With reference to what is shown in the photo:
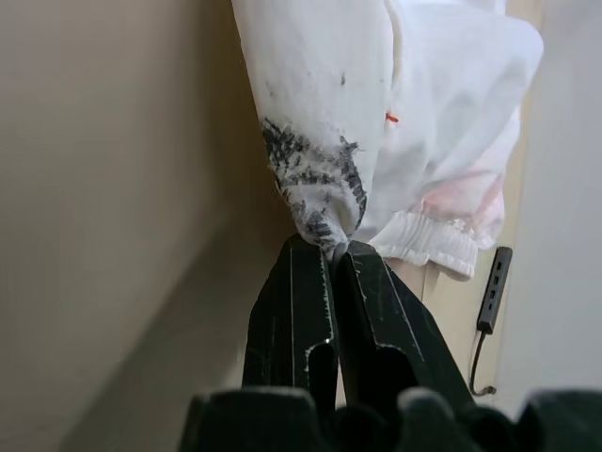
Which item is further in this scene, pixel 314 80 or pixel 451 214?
pixel 451 214

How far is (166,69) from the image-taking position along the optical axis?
0.074 metres

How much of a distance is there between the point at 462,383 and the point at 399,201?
0.060m

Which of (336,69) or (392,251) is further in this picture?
(392,251)

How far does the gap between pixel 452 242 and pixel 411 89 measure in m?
0.117

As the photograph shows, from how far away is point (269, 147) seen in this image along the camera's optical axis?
0.234ft

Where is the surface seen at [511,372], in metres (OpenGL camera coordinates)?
(0.309, -0.212, -0.535)

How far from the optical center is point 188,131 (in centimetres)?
7.9

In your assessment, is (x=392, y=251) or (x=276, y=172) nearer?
(x=276, y=172)

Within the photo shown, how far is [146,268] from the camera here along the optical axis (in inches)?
3.02

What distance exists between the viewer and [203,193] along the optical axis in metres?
0.084

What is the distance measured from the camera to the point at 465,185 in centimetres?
18.2

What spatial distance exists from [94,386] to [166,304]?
0.066 feet

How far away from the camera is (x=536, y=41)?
0.471 feet

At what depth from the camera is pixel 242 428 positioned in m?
0.046

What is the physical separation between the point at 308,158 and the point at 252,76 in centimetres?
1.8

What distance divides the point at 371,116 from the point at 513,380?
1.953 feet

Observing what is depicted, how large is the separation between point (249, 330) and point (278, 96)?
43 millimetres

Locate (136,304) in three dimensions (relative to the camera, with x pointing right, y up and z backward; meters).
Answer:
(-0.033, -0.016, -0.076)

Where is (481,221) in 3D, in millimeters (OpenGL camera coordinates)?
(106, 2, -214)

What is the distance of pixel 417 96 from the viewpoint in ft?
0.342
